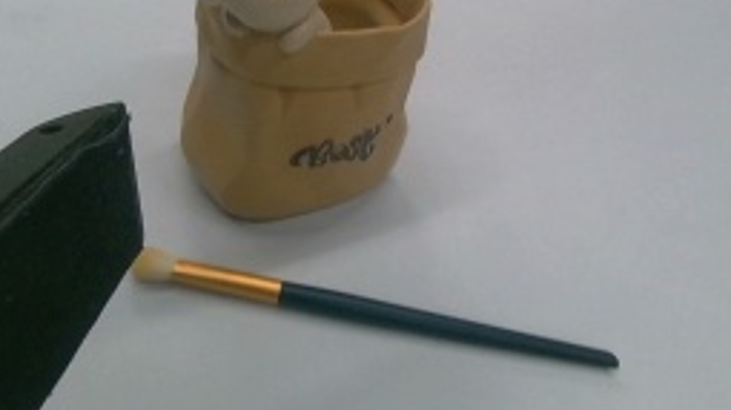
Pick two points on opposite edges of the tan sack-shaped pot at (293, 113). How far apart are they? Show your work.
True size ~ 7.2 cm
Edges: (195, 70), (405, 96)
Apparent size = sqrt((405 - 195)**2 + (96 - 70)**2) = 212 px
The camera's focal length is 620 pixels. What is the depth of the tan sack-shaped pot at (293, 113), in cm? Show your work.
Distance = focal length * true size / apparent size = 620 * 7.2 / 212 = 21.1 cm
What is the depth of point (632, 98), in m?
0.33
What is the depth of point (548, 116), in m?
0.30
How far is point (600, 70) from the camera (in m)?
0.35
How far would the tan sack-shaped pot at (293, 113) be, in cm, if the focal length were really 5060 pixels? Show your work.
Distance = focal length * true size / apparent size = 5060 * 7.2 / 212 = 171.8 cm
